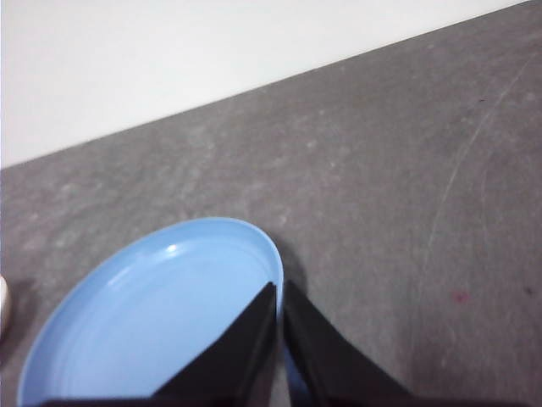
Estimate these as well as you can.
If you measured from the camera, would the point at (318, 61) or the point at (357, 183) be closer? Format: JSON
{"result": "point at (357, 183)"}
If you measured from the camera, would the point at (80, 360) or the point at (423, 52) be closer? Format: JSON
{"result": "point at (80, 360)"}
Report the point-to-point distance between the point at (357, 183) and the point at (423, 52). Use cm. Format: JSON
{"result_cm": 32.3}
